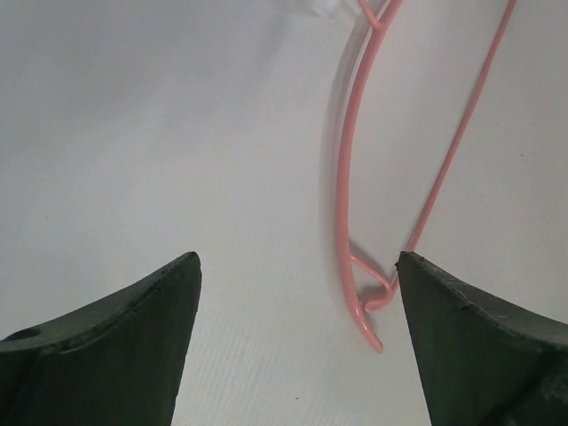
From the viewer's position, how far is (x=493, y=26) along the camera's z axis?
32.9 centimetres

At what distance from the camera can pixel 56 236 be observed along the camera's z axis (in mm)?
204

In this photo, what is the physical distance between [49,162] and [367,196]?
7.84 inches

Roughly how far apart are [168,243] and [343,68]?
0.552 feet

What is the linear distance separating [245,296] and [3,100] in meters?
0.165

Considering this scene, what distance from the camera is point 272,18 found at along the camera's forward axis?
24.7cm

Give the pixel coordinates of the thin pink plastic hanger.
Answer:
(343,177)

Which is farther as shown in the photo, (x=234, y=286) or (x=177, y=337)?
(x=234, y=286)

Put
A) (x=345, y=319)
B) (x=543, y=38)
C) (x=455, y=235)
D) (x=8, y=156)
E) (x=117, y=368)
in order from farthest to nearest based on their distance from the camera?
(x=543, y=38), (x=455, y=235), (x=345, y=319), (x=8, y=156), (x=117, y=368)

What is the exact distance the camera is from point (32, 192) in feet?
0.655

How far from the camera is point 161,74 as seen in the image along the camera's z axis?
222 mm

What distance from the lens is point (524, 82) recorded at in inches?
13.59

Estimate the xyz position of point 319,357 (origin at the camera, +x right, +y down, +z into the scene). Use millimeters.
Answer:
(25, 101, 266)

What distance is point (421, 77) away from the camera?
0.973ft

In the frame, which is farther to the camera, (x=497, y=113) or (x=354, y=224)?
(x=497, y=113)

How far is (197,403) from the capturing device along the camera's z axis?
0.767 feet

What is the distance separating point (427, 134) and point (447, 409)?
9.59 inches

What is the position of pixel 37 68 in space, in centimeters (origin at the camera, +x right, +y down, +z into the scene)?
(-12.5, -7.3, 19.9)
